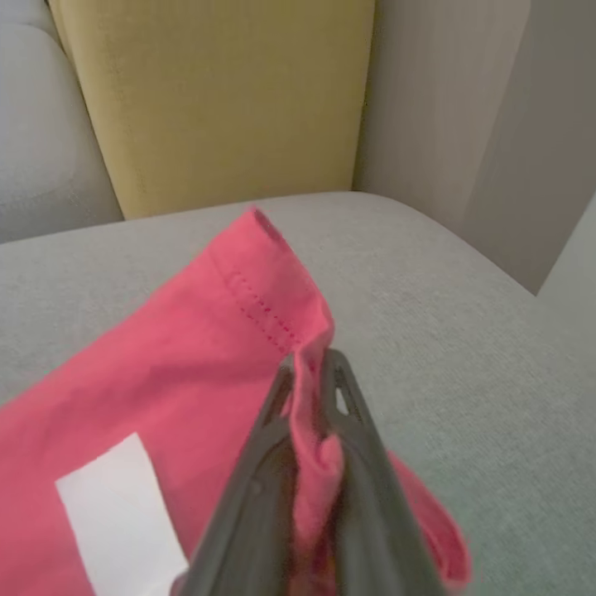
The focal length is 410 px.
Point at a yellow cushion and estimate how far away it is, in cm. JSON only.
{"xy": [222, 79], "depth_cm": 40.6}
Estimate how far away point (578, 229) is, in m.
0.621
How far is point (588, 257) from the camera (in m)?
0.619
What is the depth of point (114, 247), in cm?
31.7
